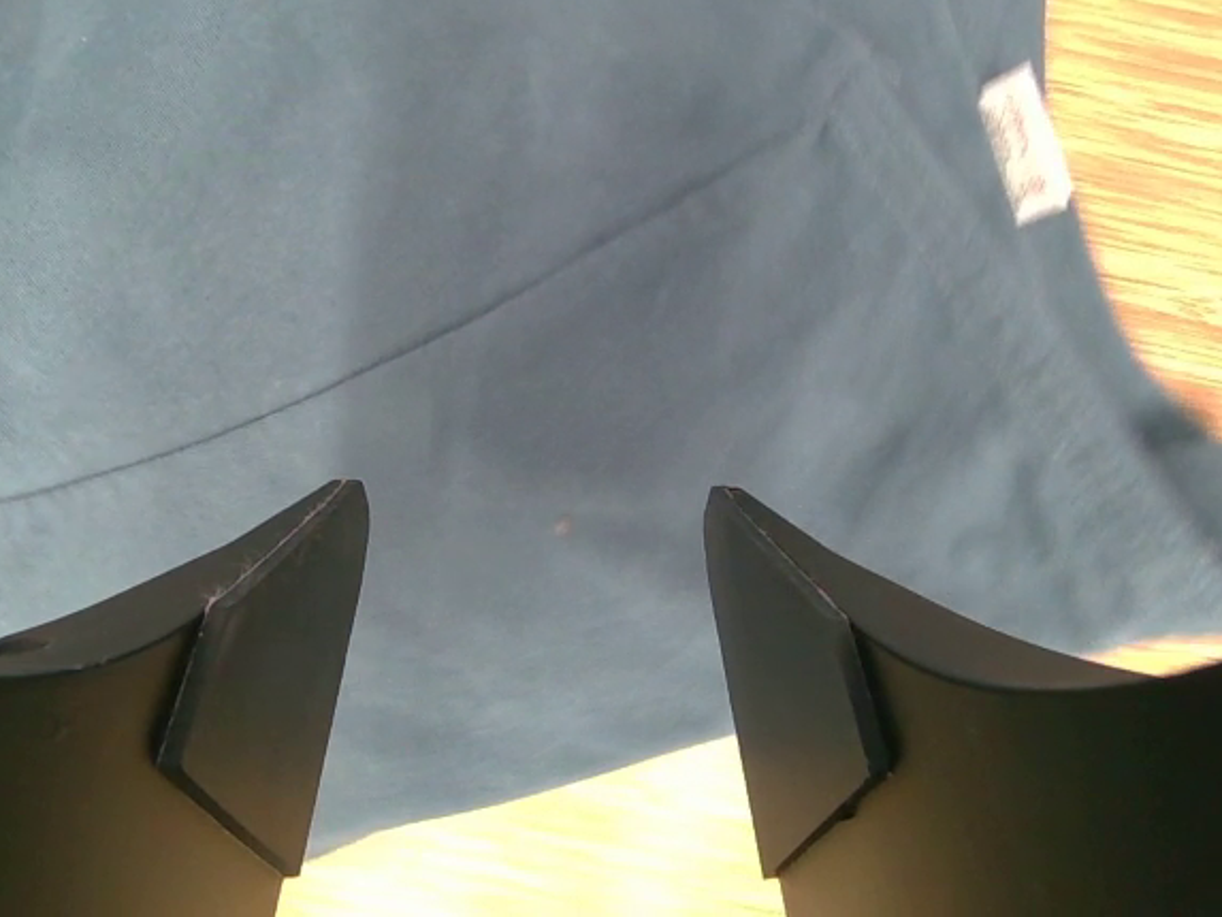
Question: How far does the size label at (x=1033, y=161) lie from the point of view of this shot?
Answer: Around 16.5 centimeters

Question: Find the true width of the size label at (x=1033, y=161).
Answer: Around 1.2 centimeters

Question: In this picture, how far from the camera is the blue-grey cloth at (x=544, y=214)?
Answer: Around 17.0 centimeters

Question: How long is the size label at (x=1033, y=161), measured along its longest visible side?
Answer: Around 2.9 centimeters

